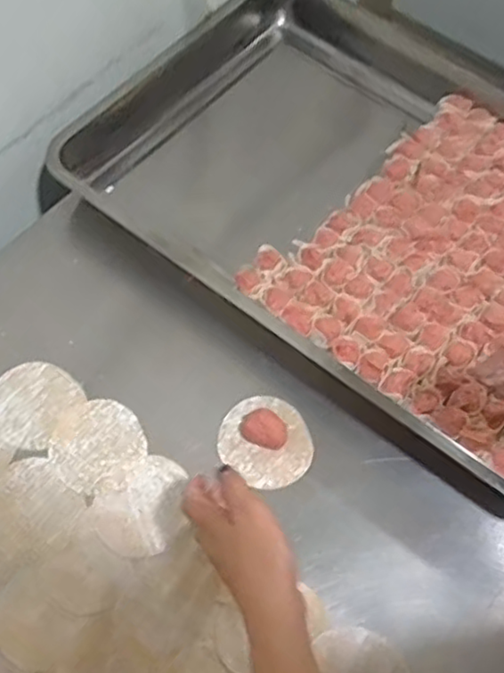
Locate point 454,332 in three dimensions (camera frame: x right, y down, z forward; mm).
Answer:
(185, 1, 618)

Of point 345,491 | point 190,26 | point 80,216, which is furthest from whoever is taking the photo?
point 190,26

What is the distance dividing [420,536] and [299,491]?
10.8 centimetres

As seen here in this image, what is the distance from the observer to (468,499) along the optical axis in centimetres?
56.2

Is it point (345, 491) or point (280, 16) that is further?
point (280, 16)

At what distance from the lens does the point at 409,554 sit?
533 mm

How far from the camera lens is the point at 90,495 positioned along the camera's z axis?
0.556 metres

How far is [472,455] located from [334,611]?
0.170 m

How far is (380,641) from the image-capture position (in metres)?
0.496

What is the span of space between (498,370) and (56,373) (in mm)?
379

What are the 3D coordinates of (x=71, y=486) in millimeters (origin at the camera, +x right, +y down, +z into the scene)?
(-152, 129, 559)

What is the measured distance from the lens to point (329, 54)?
0.849 m

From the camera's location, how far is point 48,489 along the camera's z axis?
55.8 centimetres

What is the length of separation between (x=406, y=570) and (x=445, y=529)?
0.173 ft

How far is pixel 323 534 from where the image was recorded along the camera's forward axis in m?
0.535

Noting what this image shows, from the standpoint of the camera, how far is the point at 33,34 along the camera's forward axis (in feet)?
2.372

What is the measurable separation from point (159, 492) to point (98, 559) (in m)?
0.074

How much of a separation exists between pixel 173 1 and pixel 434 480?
1.846ft

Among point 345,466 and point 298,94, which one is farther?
point 298,94

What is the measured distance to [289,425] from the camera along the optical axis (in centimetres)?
59.4

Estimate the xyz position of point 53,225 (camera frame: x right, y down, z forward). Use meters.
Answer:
(-0.189, -0.100, 0.676)

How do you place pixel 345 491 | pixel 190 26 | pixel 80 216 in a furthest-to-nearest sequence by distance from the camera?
pixel 190 26, pixel 80 216, pixel 345 491
